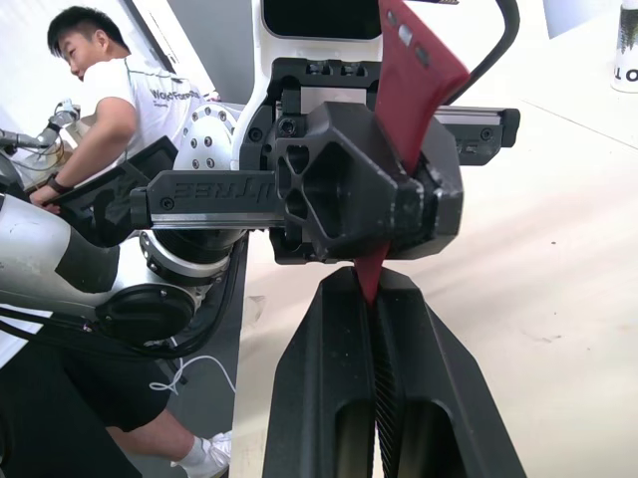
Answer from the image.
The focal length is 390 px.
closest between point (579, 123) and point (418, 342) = point (418, 342)
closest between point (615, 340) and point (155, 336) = point (615, 340)
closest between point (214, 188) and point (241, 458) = point (214, 188)
